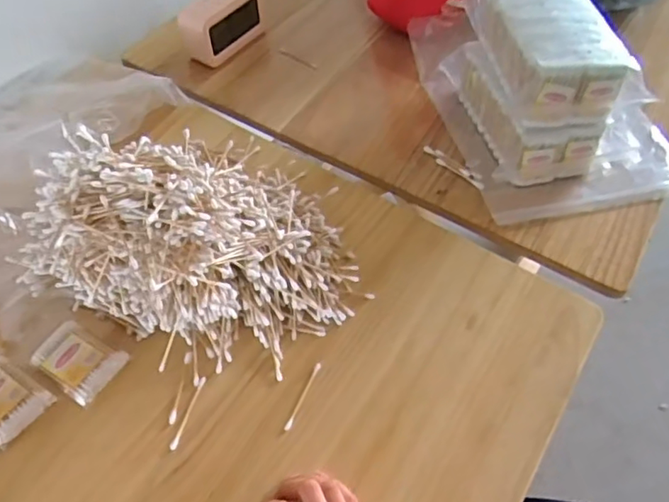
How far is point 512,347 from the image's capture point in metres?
0.583

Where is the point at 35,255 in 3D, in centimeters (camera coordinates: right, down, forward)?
(-30.5, 0.5, 59.9)

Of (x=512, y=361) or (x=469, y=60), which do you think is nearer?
(x=512, y=361)

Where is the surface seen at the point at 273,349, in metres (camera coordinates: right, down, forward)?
(-0.060, 0.099, 0.573)

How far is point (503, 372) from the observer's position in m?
0.570

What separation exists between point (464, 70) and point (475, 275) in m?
0.321

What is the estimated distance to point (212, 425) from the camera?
1.758 ft

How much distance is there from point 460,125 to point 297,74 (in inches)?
10.14

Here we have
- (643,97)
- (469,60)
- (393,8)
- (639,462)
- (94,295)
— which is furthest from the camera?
(639,462)

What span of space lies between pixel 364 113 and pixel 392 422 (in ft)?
1.467

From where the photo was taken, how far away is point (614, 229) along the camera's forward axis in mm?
688

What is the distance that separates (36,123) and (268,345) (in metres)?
0.387

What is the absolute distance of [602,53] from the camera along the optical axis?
24.53 inches

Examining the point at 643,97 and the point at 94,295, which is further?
the point at 643,97

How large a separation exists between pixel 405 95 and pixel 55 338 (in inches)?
21.78

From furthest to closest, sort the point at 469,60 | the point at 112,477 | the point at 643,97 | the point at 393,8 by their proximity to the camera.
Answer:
the point at 393,8 > the point at 469,60 > the point at 643,97 > the point at 112,477

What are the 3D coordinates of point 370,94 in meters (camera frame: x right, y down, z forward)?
(0.053, -0.228, 0.833)

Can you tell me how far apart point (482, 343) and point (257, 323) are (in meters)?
0.233

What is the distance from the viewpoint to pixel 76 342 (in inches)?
22.37

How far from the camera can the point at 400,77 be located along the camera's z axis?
0.858 m

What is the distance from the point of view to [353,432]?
1.741 feet

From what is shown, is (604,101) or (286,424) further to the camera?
(604,101)

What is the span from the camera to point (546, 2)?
0.699m
